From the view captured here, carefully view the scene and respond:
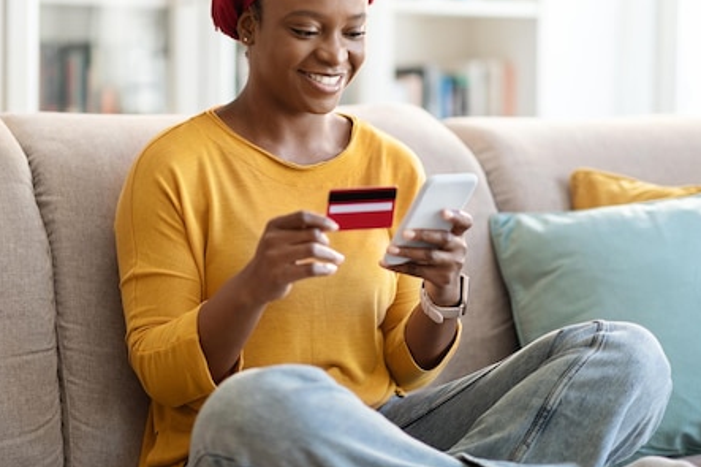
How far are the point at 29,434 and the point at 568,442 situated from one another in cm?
70

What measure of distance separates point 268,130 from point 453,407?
45 centimetres

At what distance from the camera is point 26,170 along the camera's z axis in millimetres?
2078

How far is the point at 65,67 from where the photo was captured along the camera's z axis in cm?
336

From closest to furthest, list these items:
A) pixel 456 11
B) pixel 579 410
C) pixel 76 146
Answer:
pixel 579 410 < pixel 76 146 < pixel 456 11

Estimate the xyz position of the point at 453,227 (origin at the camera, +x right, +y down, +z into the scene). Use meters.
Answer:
(0.13, -0.01, 1.88)

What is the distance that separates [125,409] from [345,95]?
5.98 ft

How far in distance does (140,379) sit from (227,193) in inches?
10.6

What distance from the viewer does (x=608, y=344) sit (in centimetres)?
182

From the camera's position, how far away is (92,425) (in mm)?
1987

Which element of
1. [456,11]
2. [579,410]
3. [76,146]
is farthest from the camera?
[456,11]

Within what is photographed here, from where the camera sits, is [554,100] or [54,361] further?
[554,100]

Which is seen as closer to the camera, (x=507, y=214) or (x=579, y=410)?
(x=579, y=410)

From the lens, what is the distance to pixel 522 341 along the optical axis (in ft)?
7.49

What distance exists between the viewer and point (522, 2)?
3.84 metres

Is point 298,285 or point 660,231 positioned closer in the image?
point 298,285

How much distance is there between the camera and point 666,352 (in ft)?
7.19

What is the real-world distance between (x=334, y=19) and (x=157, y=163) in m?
0.30

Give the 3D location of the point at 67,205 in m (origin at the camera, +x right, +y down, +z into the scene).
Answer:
(-0.40, -0.04, 2.06)

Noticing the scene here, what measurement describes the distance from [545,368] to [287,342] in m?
0.34

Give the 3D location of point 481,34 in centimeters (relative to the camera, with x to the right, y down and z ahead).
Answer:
(35, -54, 397)

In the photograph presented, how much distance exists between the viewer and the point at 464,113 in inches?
155

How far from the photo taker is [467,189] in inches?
71.7
